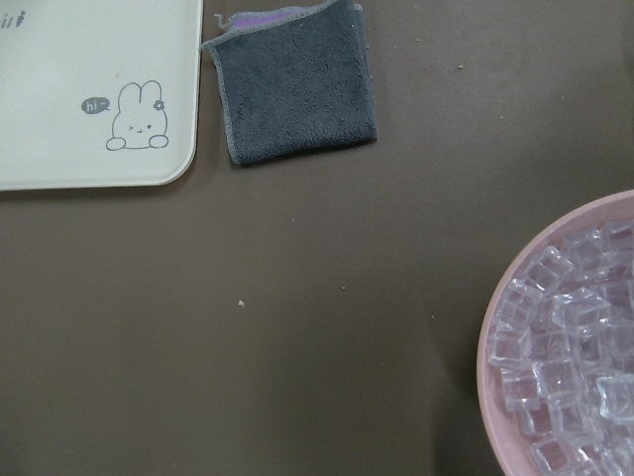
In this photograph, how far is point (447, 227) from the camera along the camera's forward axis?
349 millimetres

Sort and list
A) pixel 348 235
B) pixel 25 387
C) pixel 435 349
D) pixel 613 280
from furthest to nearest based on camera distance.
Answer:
pixel 25 387 → pixel 348 235 → pixel 435 349 → pixel 613 280

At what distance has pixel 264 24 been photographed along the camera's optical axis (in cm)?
38.9

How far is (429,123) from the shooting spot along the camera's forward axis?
0.362 metres

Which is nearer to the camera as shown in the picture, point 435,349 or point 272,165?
point 435,349

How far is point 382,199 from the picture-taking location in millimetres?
361

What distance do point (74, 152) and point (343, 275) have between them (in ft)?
0.880

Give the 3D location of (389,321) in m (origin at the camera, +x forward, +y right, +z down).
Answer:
(0.347, 0.054, 0.065)

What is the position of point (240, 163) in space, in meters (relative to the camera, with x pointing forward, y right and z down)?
(0.378, -0.064, -0.061)

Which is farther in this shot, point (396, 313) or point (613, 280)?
point (396, 313)

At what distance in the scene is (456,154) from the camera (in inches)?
14.00

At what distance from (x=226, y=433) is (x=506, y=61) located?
14.32 inches

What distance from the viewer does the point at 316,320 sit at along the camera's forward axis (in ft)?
1.171

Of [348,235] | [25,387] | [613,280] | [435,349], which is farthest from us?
[25,387]

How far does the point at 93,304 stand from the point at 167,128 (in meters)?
0.165

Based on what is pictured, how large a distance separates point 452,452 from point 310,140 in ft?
0.837

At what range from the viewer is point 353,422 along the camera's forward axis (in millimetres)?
341

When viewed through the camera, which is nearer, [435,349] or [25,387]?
[435,349]

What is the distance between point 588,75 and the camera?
1.135 feet

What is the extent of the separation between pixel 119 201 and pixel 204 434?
0.684ft

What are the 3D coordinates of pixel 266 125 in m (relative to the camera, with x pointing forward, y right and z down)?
(0.375, -0.042, -0.091)

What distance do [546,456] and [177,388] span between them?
26.7 centimetres

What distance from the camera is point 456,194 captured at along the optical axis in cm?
35.1
